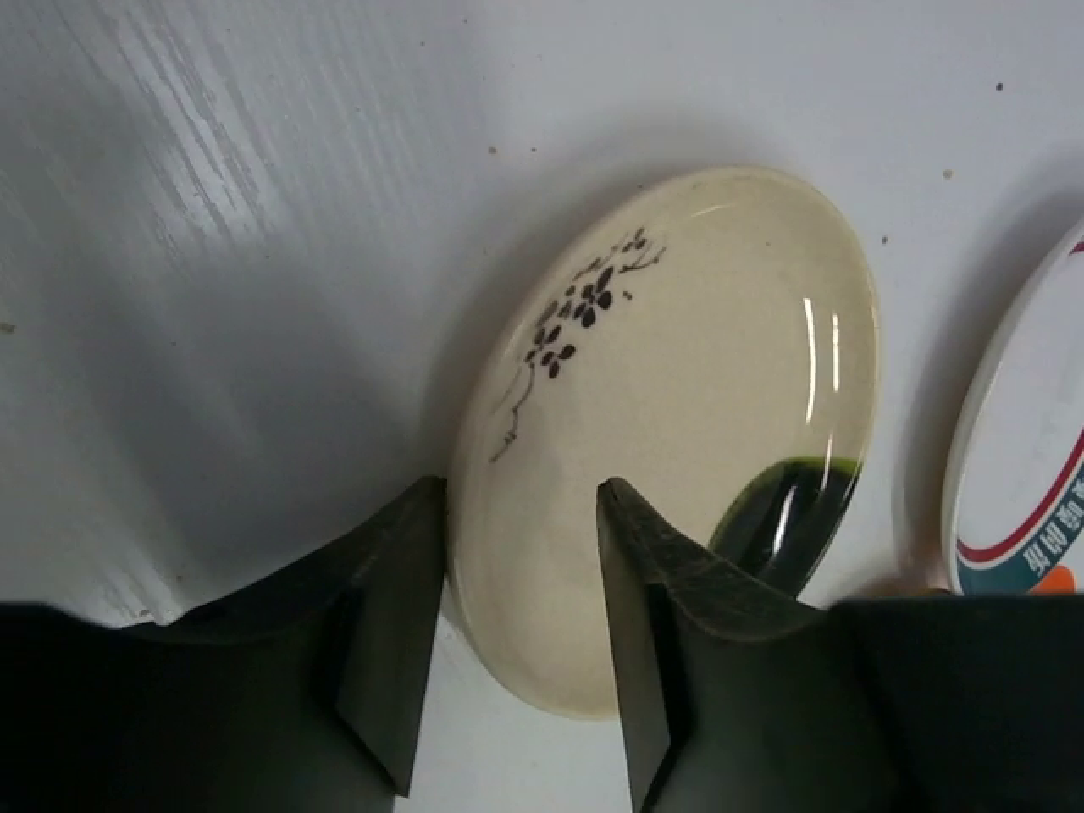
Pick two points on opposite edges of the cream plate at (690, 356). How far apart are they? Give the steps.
Actual size ≈ 14.5 cm
Edges: (527, 700), (800, 182)
Size in the image = √((800 - 527)² + (700 - 182)²) = 586 px
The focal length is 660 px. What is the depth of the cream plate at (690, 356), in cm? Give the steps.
Distance = focal length × actual size / size in the image = 660 × 14.5 / 586 = 16.3 cm
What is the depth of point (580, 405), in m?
0.160
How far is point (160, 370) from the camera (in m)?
0.112
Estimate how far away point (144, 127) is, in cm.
10.1
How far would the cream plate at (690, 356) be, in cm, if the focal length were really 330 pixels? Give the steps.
Distance = focal length × actual size / size in the image = 330 × 14.5 / 586 = 8.2 cm
